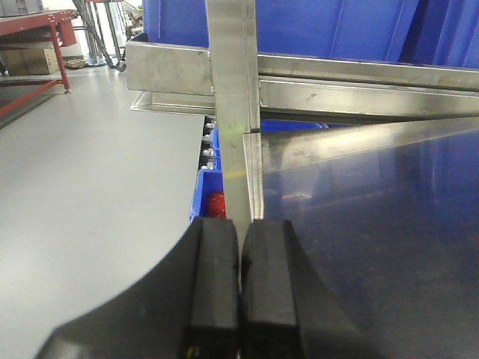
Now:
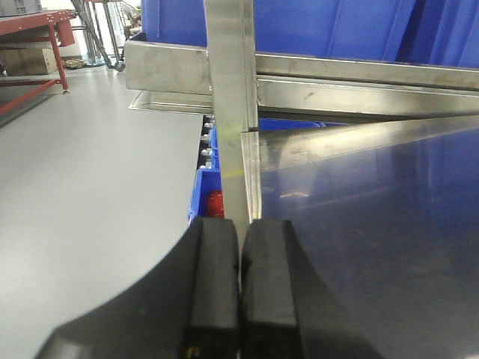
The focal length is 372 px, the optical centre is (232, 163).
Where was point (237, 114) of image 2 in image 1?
[239, 115]
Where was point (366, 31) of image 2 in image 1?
[369, 32]
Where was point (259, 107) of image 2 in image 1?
[261, 108]
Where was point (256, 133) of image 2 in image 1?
[258, 134]
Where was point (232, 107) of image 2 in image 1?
[234, 108]
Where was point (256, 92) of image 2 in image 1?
[258, 93]
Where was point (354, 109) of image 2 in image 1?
[357, 110]
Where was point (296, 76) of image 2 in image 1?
[298, 77]
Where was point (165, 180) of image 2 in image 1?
[166, 181]
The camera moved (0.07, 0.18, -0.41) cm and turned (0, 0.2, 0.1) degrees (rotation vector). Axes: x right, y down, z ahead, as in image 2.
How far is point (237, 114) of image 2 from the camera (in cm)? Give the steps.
In image 1: (239, 115)
Lens distortion: small
With the camera's turn undone = (239, 115) rotated by (0, -0.2, -0.1) degrees = (238, 115)
Parallax in x = 238 - 237 = 1 px, too small to triangulate
Depth by eye ≈ 53.3 cm
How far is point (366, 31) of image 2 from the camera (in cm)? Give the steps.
In image 1: (369, 32)
Lens distortion: small
With the camera's turn undone = (369, 32) rotated by (0, -0.2, -0.1) degrees = (367, 32)
Parallax in x = 367 - 366 = 1 px, too small to triangulate
Depth by eye ≈ 62.9 cm
